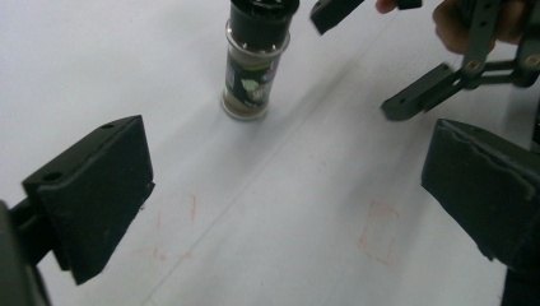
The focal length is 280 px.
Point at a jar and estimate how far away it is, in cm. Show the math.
Position in the image: (251, 70)
Edges: (227, 50), (280, 62)
Size in pixels = sqrt((280 - 227)^2 + (62 - 50)^2) = 54 px
Actual size: about 3.5 cm
Depth = focal length * actual size / size in pixels = 280 * 3.5 / 54 = 18.1 cm
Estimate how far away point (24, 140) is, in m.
0.20
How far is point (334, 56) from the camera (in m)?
0.30
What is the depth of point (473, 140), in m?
0.07
